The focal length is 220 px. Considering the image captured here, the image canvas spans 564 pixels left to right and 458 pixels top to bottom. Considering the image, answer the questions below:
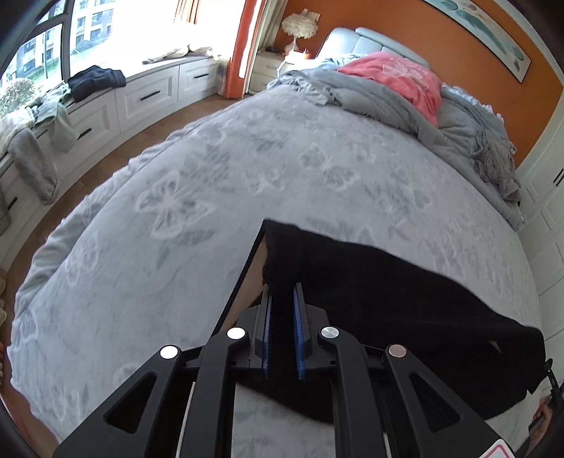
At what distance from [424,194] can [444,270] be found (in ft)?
0.795

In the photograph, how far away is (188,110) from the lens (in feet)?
3.910

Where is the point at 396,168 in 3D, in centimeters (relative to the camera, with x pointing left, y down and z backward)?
(-31.0, -18.8, -52.2)

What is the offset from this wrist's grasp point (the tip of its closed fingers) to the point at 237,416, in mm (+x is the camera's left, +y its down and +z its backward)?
(44, 136, -21)

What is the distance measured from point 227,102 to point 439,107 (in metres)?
1.452

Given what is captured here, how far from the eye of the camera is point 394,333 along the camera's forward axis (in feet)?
0.646

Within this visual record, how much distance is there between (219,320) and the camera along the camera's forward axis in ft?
0.662

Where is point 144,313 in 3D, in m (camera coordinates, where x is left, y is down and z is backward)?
(0.143, 0.079, -0.182)

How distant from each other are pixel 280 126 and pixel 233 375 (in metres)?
0.502

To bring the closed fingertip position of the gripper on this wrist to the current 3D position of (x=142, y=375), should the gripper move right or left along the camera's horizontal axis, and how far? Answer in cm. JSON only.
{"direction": "left", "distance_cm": 4.4}

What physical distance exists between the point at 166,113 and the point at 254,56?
2.596 feet

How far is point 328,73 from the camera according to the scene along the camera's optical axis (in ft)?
2.451

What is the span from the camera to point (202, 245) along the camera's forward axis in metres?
0.245

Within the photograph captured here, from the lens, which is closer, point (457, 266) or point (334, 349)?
point (334, 349)

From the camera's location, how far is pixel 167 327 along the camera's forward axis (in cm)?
18.3

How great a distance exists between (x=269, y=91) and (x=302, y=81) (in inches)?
6.99

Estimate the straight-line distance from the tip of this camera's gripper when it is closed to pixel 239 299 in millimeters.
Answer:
93

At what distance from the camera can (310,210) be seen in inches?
12.83

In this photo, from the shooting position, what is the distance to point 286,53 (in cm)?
130.5

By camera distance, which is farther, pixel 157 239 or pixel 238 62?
pixel 238 62

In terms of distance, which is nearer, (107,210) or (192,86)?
(107,210)

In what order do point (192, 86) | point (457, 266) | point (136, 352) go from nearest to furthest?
point (136, 352) → point (457, 266) → point (192, 86)

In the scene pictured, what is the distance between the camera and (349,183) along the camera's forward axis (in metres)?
0.399

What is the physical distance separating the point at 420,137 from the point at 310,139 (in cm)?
69.6

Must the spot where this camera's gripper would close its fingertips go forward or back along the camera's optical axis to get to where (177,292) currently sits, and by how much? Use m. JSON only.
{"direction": "forward", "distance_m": 0.075}

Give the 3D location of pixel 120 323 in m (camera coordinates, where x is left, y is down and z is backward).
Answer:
(0.169, 0.091, -0.167)

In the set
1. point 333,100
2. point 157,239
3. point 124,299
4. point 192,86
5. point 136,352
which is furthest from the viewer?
point 192,86
